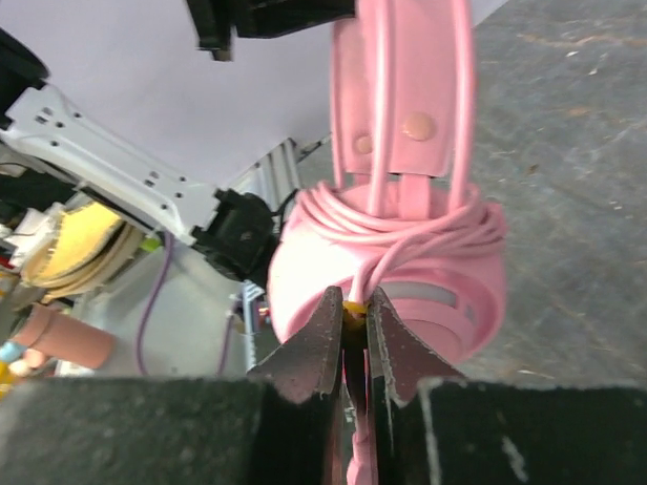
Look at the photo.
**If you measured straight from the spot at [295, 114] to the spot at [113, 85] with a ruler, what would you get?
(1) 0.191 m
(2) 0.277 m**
2

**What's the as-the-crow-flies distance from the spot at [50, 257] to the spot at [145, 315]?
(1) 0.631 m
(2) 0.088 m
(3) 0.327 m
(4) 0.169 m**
3

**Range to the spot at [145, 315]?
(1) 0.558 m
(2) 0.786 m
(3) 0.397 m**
2

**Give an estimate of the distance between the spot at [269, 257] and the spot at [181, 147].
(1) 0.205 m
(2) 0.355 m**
2

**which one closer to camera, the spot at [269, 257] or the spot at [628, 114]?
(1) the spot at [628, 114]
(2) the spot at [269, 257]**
1

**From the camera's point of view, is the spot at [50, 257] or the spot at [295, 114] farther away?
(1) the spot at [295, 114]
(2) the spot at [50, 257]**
2

